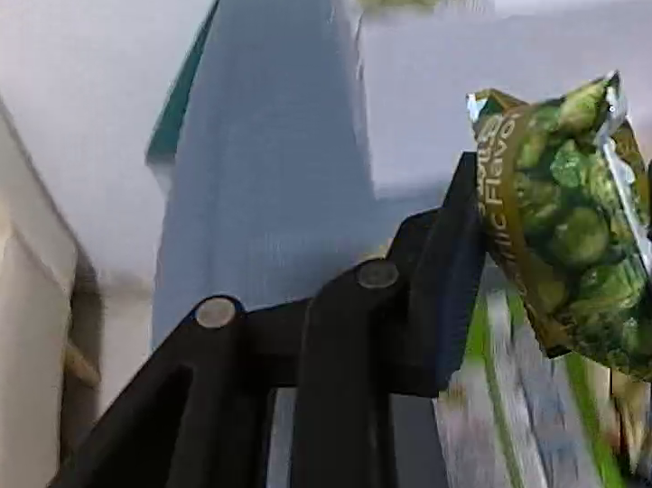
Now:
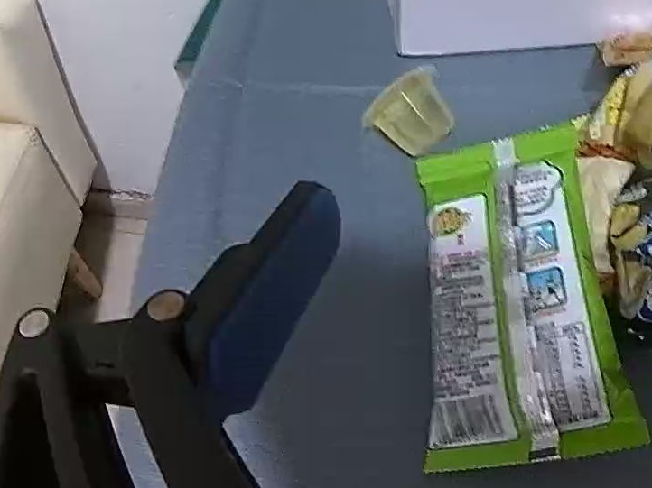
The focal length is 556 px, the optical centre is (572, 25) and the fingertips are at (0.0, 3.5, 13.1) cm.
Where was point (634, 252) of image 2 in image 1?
[639, 417]
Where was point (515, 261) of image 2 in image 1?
[525, 435]
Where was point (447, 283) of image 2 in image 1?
[460, 456]
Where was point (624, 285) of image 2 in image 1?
[632, 444]
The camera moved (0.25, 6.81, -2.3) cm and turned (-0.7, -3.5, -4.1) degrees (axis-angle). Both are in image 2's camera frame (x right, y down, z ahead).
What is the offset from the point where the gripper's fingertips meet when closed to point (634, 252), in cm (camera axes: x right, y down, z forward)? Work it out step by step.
In image 1: (639, 417)
Lens distortion: too large to triangulate
Depth by eye ~ 20.6 cm
Right of the camera ~ 2.4 cm
Down from the camera ~ 9.0 cm
From the fingertips = (right, down, depth) - fingertips = (2.4, 9.0, 20.6) - (0.0, 3.5, 13.1) = (2.4, 5.5, 7.5) cm
Between the fingers? no
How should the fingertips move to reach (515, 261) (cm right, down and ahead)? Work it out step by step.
In image 1: (525, 435)
Lens distortion: too large to triangulate
Depth by eye ~ 20.2 cm
Right of the camera ~ -2.2 cm
Down from the camera ~ 9.2 cm
From the fingertips = (right, down, depth) - fingertips = (-2.2, 9.2, 20.2) - (0.0, 3.5, 13.1) = (-2.2, 5.7, 7.1) cm
Between the fingers? no
